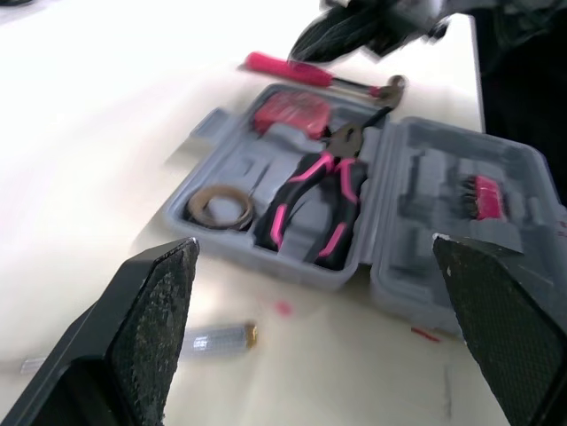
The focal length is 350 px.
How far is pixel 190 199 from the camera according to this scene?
21.7 centimetres

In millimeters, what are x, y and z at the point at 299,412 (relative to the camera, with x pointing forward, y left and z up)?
(157, -6, -89)

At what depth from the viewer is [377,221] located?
220mm

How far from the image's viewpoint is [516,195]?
0.26 meters

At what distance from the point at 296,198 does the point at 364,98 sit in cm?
18.4

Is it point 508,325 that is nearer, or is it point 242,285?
point 508,325

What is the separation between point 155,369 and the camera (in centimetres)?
7.0

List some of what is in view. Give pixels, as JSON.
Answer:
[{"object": "hammer", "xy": [312, 73]}]

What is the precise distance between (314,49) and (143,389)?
241 millimetres

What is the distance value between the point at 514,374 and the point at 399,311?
0.12 metres

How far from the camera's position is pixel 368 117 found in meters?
0.31

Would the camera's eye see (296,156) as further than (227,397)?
Yes

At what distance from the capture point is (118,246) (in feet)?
0.67

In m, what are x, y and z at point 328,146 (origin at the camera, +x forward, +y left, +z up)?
(0.273, -0.033, 0.053)

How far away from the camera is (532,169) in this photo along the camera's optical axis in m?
0.28

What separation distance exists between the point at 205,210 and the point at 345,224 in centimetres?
8.6

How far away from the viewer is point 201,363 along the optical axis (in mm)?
167
